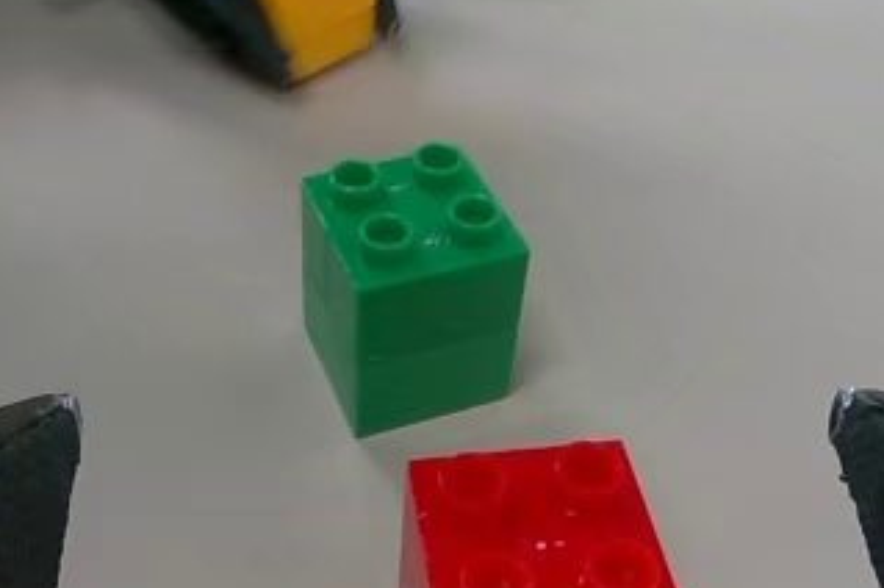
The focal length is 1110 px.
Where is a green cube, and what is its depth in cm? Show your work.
Pixel: (414, 259)
Edge pixels: (384, 163), (450, 412)
Span in pixels = √((450 − 384)² + (412 − 163)²) = 258 px
Physical span ≈ 4.5 cm
Depth = focal length × physical span ÷ span in pixels = 1110 × 4.5 ÷ 258 = 19.4 cm
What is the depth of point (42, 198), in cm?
23.7
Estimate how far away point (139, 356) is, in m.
0.206
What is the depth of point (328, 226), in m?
0.181
